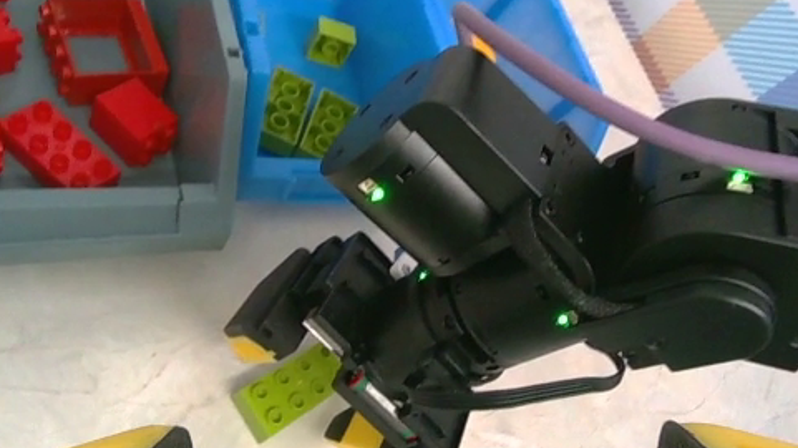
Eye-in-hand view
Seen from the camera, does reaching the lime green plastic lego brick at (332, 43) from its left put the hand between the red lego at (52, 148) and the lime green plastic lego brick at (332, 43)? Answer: yes
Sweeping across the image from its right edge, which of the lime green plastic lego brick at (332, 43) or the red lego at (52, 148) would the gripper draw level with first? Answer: the lime green plastic lego brick
